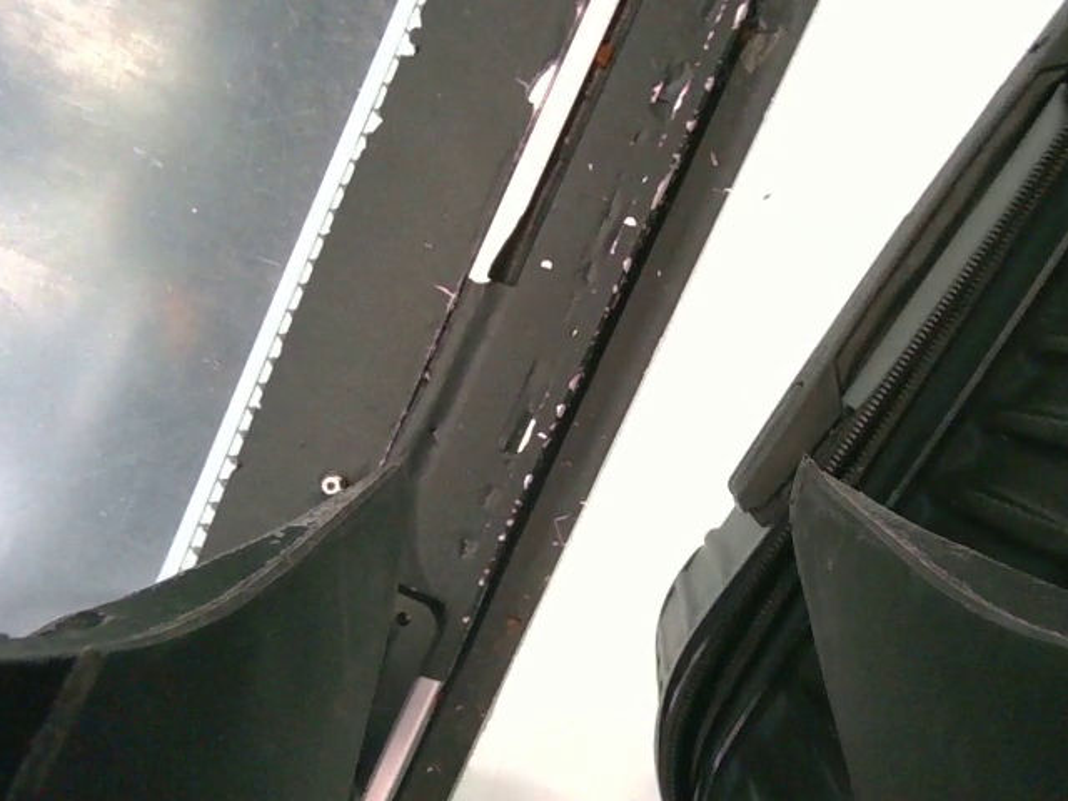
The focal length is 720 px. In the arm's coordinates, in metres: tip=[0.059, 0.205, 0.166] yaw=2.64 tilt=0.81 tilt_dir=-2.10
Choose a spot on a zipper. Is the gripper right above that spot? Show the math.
Zipper: at (750, 601)
Spot straight below the gripper: (592, 409)
Gap right in the image ≈ 0.040 m
Gap up in the image ≈ -0.040 m
Image right, in the arm's axes = (cos(yaw), sin(yaw)) = (cos(2.64), sin(2.64)) = (-0.877, 0.481)
Image up, in the arm's axes = (-sin(yaw), cos(yaw)) = (-0.481, -0.877)
Move = gap right * image right + gap up * image up = 0.040 * (-0.877, 0.481) + (-0.040) * (-0.481, -0.877) = (-0.016, 0.054) m
New position = tip + move = (0.059, 0.205) + (-0.016, 0.054) = (0.043, 0.259) m
Distance to move = sqrt((-0.016)^2 + 0.054^2) = 0.056 m
Lined up (within 0.02 m)? 0.056 >= 0.02, so no
